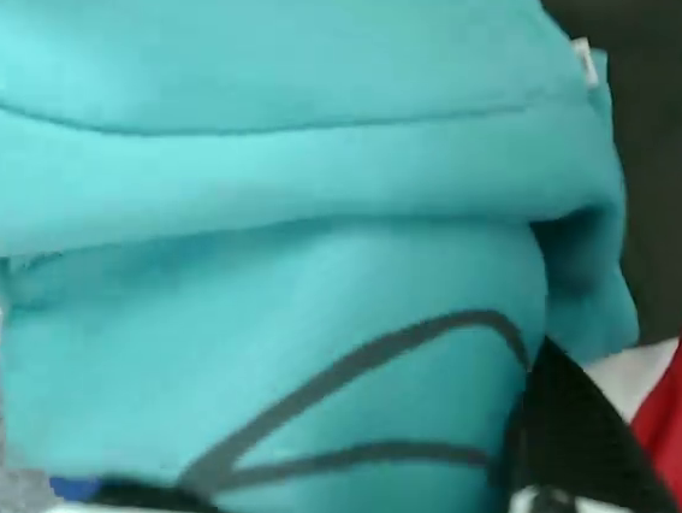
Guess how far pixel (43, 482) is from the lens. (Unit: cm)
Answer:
21.1 cm.
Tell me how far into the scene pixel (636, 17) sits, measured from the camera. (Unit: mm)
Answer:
177 mm.
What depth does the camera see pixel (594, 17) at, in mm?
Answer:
176 mm.
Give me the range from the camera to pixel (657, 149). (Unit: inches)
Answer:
6.9 in.
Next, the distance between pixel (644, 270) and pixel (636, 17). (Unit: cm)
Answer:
8.3 cm.
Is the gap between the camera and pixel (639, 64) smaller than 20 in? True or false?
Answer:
True.
